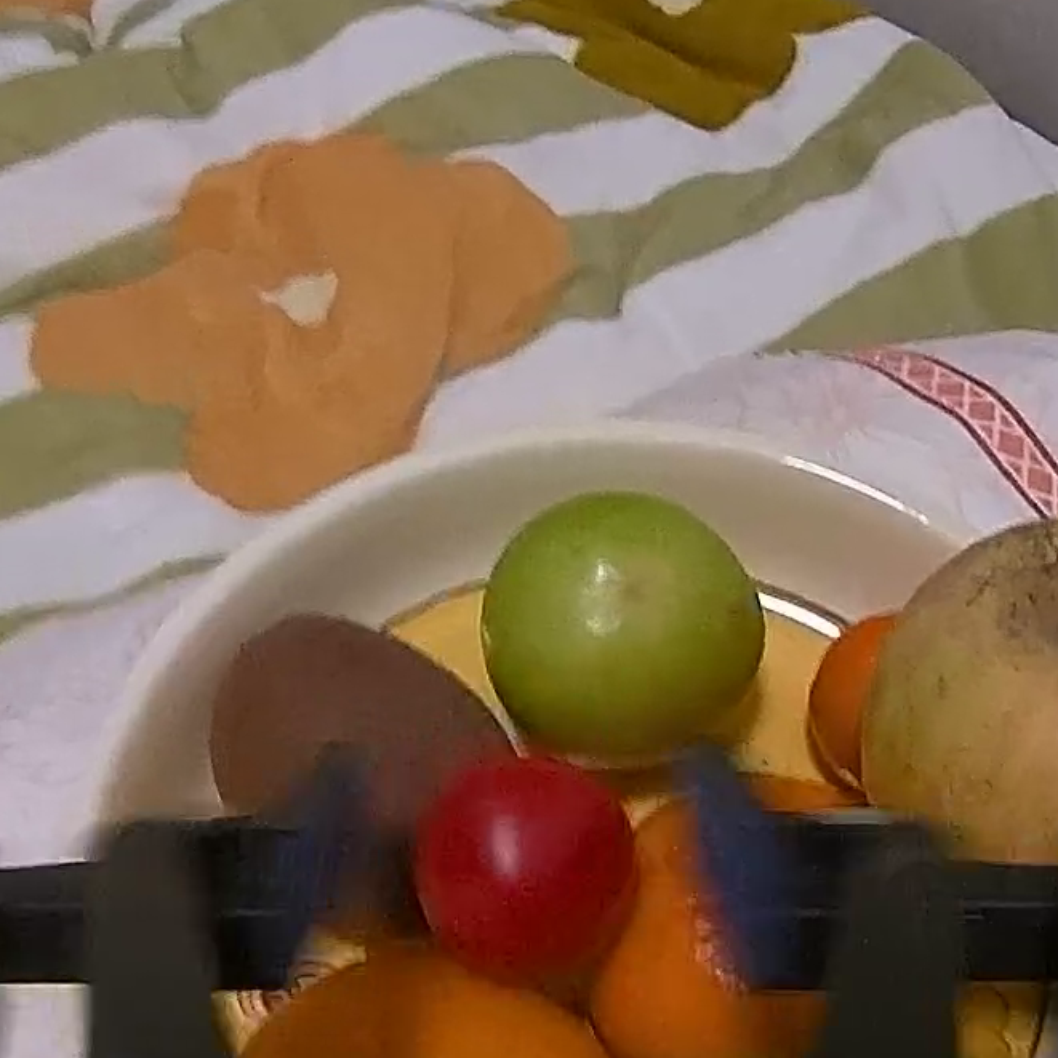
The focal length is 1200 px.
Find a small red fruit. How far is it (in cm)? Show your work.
Pixel: (525, 861)
Opposite edges: (483, 978), (561, 761)
Span in pixels = √((561 − 483)² + (978 − 761)²) = 231 px
True span ≈ 3.3 cm
Depth = focal length × true span ÷ span in pixels = 1200 × 3.3 ÷ 231 = 17.1 cm
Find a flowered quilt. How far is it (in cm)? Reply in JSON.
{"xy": [258, 285], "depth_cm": 59.7}
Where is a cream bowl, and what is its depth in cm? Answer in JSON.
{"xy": [290, 557], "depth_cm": 23.0}
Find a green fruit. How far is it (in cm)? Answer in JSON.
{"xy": [621, 629], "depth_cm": 20.4}
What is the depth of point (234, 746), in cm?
20.6
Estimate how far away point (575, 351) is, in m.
0.580
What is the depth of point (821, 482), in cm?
24.4
